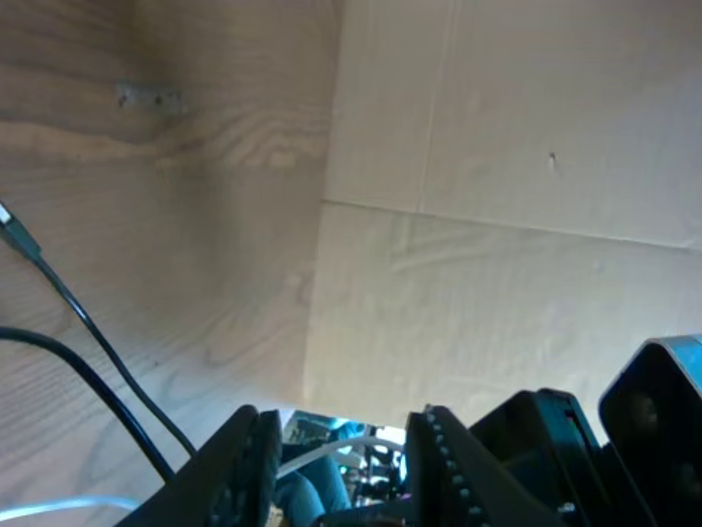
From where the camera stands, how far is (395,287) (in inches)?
33.77

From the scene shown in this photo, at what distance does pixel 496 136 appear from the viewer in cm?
77.6

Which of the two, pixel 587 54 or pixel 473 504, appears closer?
pixel 473 504

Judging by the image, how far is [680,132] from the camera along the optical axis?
723 mm

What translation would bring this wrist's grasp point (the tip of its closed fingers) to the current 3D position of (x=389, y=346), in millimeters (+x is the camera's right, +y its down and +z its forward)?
(74, 119, 785)

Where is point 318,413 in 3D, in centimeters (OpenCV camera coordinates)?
(-6.4, 29.4, 93.0)

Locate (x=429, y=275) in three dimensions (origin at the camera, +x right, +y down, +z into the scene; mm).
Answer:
(138, 22, 842)

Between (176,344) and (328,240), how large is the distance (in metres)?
0.476

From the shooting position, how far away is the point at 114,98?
291 mm

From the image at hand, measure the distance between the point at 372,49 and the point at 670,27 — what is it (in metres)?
0.445

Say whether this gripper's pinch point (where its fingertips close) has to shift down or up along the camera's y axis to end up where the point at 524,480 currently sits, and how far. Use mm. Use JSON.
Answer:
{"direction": "down", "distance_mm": 33}

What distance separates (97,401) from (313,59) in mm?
533

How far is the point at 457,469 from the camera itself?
0.226 ft

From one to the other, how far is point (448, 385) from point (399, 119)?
480 millimetres

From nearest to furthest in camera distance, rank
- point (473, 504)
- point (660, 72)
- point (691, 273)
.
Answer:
point (473, 504), point (660, 72), point (691, 273)

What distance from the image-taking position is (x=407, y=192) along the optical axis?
822 millimetres

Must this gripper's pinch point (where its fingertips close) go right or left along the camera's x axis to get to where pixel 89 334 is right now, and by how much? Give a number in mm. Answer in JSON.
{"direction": "left", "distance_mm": 167}

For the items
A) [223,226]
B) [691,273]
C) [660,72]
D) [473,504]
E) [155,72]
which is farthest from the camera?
[691,273]

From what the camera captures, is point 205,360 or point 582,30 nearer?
point 205,360

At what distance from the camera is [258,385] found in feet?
2.167

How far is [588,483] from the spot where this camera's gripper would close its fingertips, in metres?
0.101

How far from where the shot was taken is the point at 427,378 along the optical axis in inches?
34.48

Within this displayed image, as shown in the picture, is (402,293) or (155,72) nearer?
(155,72)

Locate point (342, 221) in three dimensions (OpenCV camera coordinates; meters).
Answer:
(-0.014, -0.074, 0.853)

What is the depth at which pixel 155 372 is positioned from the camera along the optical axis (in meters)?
0.390

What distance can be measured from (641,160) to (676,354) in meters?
0.747

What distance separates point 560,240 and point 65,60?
2.422ft
